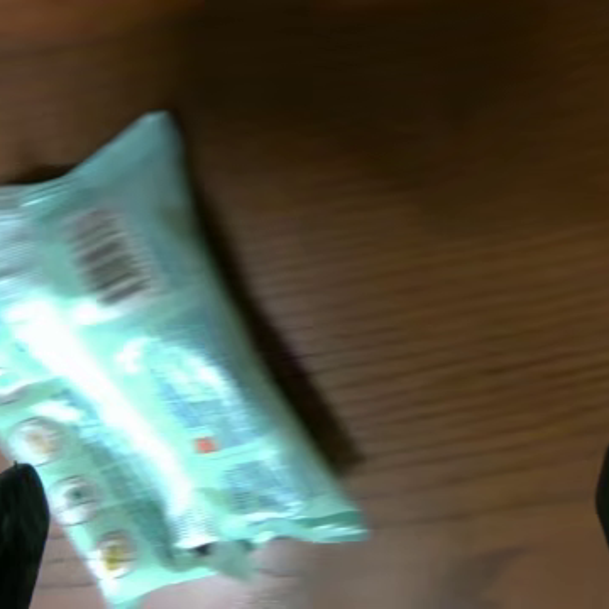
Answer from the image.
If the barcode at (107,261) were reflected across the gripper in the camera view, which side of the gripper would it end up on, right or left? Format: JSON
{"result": "right"}

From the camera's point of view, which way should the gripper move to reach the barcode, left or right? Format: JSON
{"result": "left"}

